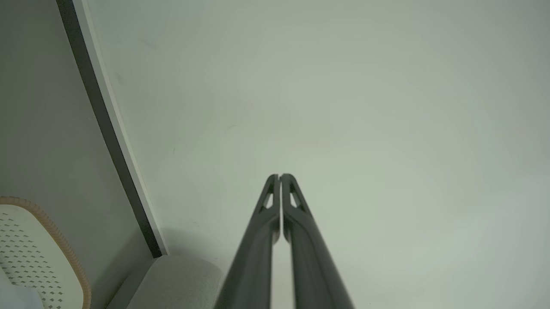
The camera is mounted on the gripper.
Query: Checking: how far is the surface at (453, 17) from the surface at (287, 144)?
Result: 485 millimetres
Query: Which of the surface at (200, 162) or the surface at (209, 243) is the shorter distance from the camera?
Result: The surface at (200, 162)
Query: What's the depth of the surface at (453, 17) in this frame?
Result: 451 millimetres
